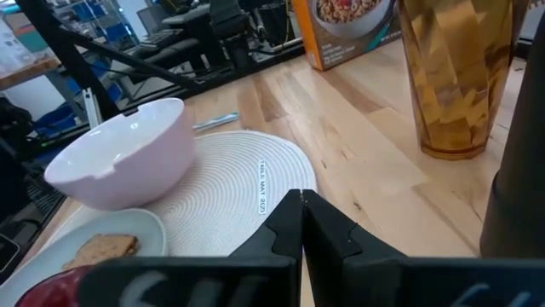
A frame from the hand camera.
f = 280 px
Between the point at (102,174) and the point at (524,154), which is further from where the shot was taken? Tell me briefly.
Looks like the point at (102,174).
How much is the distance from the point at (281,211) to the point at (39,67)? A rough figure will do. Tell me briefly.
It comes to 2729 mm.
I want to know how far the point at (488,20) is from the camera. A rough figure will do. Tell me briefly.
It's 195 mm away.
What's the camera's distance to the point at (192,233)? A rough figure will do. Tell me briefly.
Depth: 300 mm.
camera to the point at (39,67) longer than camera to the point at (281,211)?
yes
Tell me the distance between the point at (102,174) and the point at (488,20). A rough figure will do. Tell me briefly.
About 366 mm, straight-line.
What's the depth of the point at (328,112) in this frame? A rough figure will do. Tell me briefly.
Roughly 432 mm from the viewpoint.
